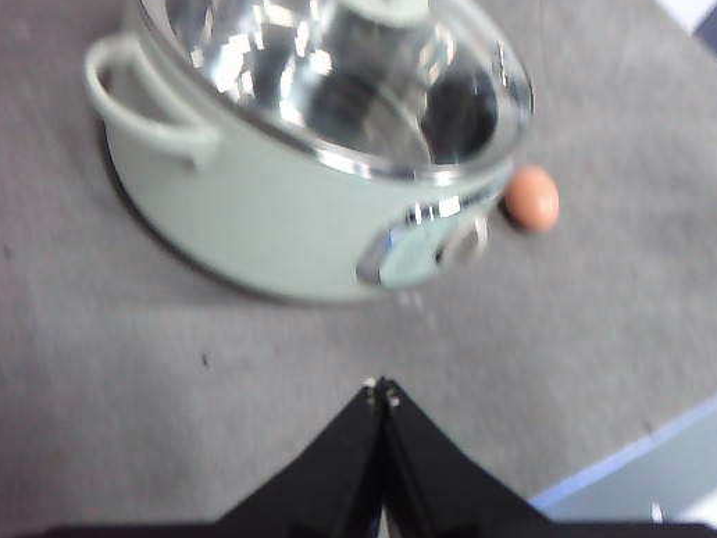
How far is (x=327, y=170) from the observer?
297 millimetres

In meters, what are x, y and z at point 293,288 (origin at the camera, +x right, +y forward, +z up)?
(-0.038, 0.368, -0.011)

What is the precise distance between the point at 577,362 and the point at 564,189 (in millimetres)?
195

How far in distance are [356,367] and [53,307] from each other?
17.5 cm

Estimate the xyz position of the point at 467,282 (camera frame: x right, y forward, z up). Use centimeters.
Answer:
(8.3, 47.7, -1.1)

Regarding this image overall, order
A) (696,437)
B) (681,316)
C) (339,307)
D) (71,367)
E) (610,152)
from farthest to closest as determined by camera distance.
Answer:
(610,152) → (681,316) → (696,437) → (339,307) → (71,367)

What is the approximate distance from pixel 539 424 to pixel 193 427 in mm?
229

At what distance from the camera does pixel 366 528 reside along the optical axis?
106 mm

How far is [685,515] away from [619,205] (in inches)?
11.79

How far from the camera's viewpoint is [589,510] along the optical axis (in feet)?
1.316

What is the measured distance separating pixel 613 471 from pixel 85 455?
33.1 centimetres

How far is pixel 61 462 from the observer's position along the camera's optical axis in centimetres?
30.7

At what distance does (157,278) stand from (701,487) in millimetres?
404

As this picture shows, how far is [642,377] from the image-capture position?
48.9cm

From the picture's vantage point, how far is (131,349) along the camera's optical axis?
1.151 ft

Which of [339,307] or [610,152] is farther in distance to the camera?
[610,152]

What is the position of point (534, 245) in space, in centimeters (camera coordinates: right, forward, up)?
(15.0, 53.4, 2.0)

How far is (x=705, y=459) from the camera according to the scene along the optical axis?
46.6cm

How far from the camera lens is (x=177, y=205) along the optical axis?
345 millimetres

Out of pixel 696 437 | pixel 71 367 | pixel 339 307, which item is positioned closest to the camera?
pixel 71 367

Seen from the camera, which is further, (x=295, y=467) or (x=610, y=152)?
(x=610, y=152)

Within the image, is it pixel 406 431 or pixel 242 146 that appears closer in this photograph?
pixel 406 431

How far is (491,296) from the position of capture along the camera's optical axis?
18.86 inches
